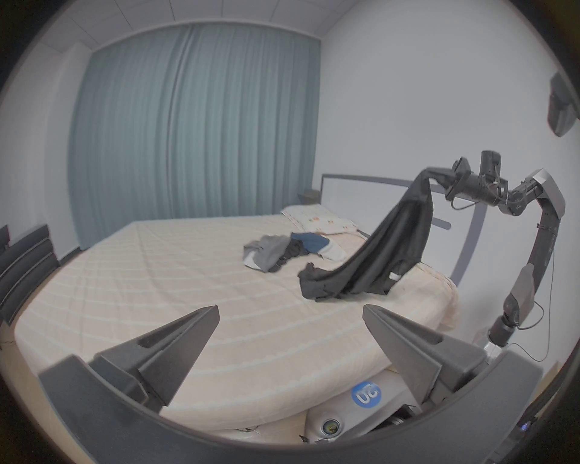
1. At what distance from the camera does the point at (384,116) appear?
84.2 cm
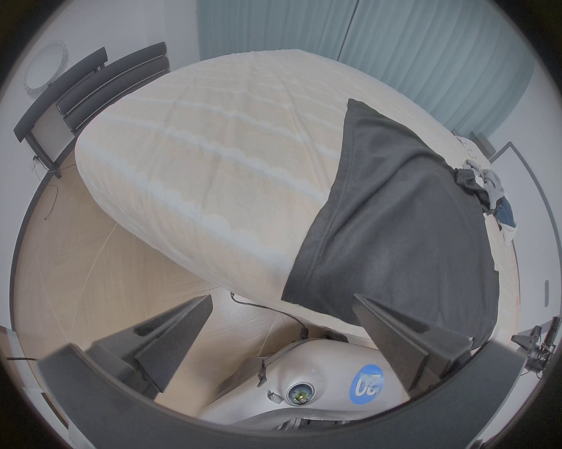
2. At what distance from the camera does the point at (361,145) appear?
19.1 cm
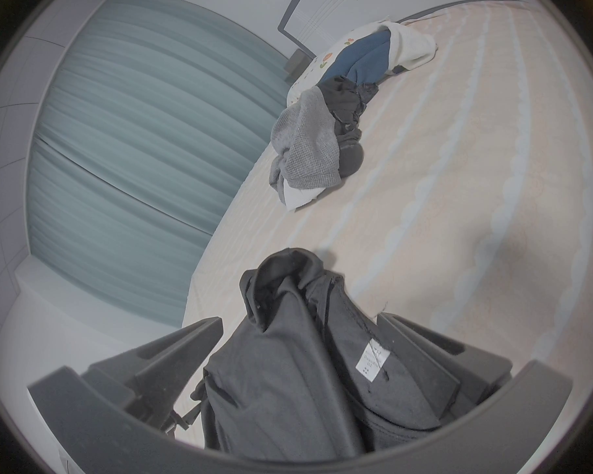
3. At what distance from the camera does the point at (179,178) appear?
118.5 cm
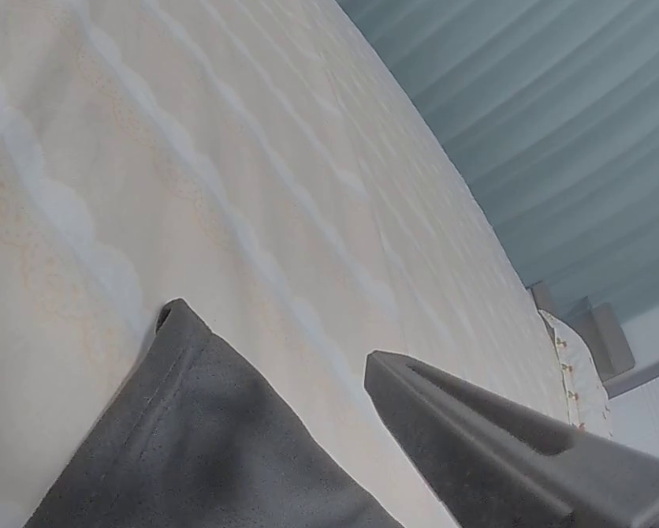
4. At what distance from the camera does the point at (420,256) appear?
42.6 cm
